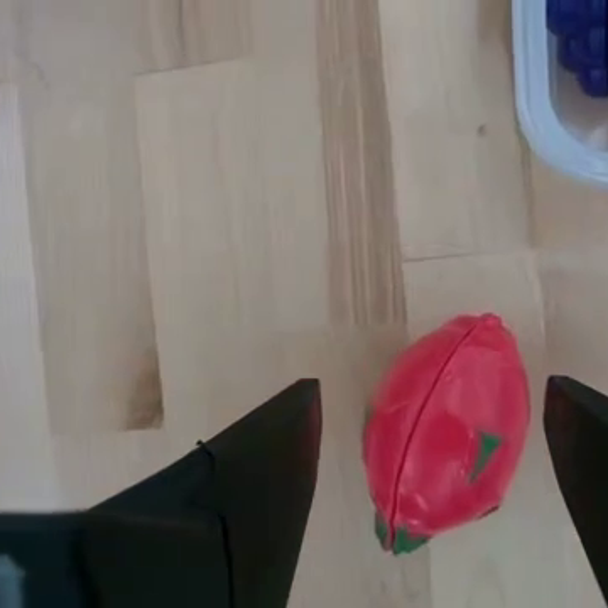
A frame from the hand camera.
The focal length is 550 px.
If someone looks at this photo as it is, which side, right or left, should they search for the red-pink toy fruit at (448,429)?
right
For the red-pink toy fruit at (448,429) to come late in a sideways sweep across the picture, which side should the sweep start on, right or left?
left
